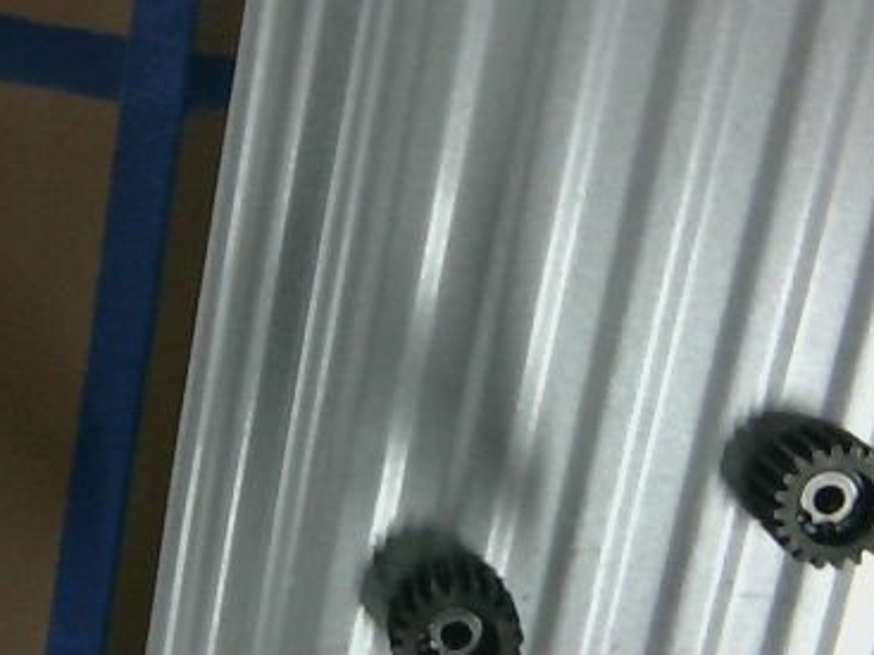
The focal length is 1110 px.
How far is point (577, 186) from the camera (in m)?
0.177
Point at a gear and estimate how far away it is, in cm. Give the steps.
Position in the image: (453, 620)
Endpoints: (390, 645), (515, 613)
Size in pixels = √((515 - 390)² + (645 - 613)²) = 129 px
True size ≈ 2.1 cm
Distance = focal length × true size / size in pixels = 1110 × 2.1 / 129 = 18.1 cm
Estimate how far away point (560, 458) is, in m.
0.185
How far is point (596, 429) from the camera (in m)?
0.184
